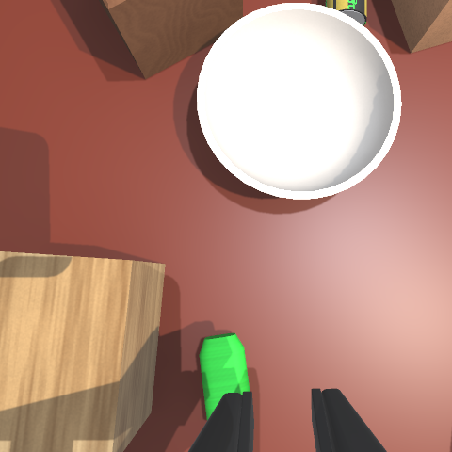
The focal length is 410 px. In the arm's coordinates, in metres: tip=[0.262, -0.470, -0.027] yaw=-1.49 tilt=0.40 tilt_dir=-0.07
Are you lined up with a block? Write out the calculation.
Block: at (58, 350)
Spot straight below the gripper: (269, 352)
Gap right in the image ≈ -0.066 m
Gap up in the image ≈ 0.013 m
Image right, in the arm's axes = (cos(yaw), sin(yaw)) = (cos(-1.49), sin(-1.49)) = (0.081, -0.997)
Image up, in the arm's axes = (-sin(yaw), cos(yaw)) = (0.997, 0.081)
Move = gap right × image right + gap up × image up = -0.066 × (0.081, -0.997) + 0.013 × (0.997, 0.081) = (0.008, 0.067) m
New position = tip + move = (0.262, -0.470) + (0.008, 0.067) = (0.270, -0.403) m
Distance to move = √(0.008² + 0.067²) = 0.067 m
Lined up (within 0.02 m)? 0.067 ≥ 0.02, so no
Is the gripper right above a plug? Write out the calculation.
Plug: at (222, 368)
Spot straight below the gripper: (269, 352)
Gap right in the image ≈ -0.019 m
Gap up in the image ≈ -0.002 m
Image right, in the arm's axes = (cos(yaw), sin(yaw)) = (cos(-1.49), sin(-1.49)) = (0.081, -0.997)
Image up, in the arm's axes = (-sin(yaw), cos(yaw)) = (0.997, 0.081)
Move = gap right × image right + gap up × image up = -0.019 × (0.081, -0.997) + (-0.002) × (0.997, 0.081) = (-0.004, 0.019) m
New position = tip + move = (0.262, -0.470) + (-0.004, 0.019) = (0.258, -0.451) m
Distance to move = √((-0.004)² + 0.019²) = 0.019 m
Lined up (within 0.02 m)? 0.019 < 0.02, so yes
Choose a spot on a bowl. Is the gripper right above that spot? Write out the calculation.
Bowl: at (298, 101)
Spot straight below the gripper: (269, 352)
Gap right in the image ≈ 0.018 m
Gap up in the image ≈ 0.110 m
Image right, in the arm's axes = (cos(yaw), sin(yaw)) = (cos(-1.49), sin(-1.49)) = (0.081, -0.997)
Image up, in the arm's axes = (-sin(yaw), cos(yaw)) = (0.997, 0.081)
Move = gap right × image right + gap up × image up = 0.018 × (0.081, -0.997) + 0.110 × (0.997, 0.081) = (0.111, -0.009) m
New position = tip + move = (0.262, -0.470) + (0.111, -0.009) = (0.373, -0.479) m
Distance to move = √(0.111² + (-0.009)²) = 0.111 m
Lined up (within 0.02 m)? 0.111 ≥ 0.02, so no
